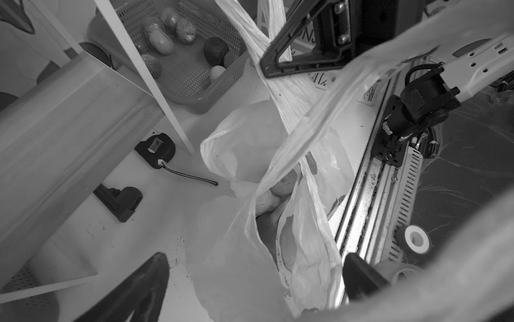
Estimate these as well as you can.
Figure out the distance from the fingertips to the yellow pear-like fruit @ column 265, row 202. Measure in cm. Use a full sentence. The yellow pear-like fruit @ column 265, row 202 is located 25.2 centimetres from the end effector's fingertips.
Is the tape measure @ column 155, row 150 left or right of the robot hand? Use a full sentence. To line up with the tape measure @ column 155, row 150, the gripper must shift left.
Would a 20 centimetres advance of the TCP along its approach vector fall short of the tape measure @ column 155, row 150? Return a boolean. true
